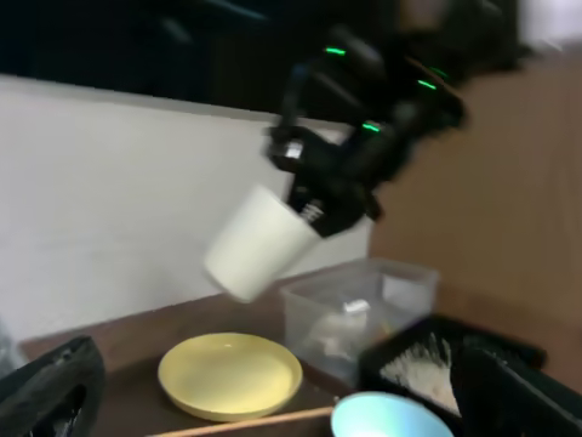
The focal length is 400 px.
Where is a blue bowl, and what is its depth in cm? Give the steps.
Position in the image: (372, 413)
Edge pixels: (332, 414), (433, 414)
Size in the image = 433 − 332 = 101 px
True size ≈ 10.6 cm
Depth = focal length × true size / size in the image = 400 × 10.6 / 101 = 42.0 cm
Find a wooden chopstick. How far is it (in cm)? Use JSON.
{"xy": [313, 413], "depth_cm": 47.1}
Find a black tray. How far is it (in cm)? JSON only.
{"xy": [448, 329], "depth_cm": 71.9}
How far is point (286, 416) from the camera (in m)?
0.459
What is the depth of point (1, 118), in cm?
51.6
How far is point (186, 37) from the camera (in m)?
0.668
